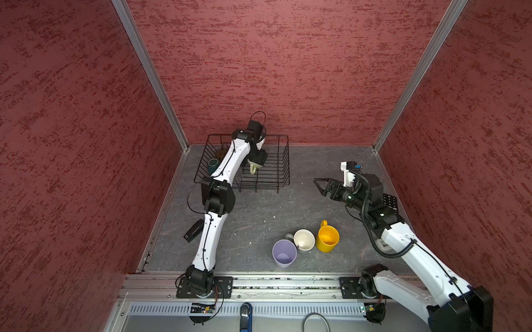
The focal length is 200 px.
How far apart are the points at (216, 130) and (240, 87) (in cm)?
32.5
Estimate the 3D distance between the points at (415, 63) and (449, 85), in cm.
19.7
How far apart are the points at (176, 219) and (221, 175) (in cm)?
46.5
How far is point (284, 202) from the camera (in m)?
0.996
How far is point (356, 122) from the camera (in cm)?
113.9
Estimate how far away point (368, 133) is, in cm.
121.2
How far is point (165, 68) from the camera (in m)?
0.906
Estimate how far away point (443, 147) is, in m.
0.801
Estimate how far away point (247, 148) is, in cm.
71.8
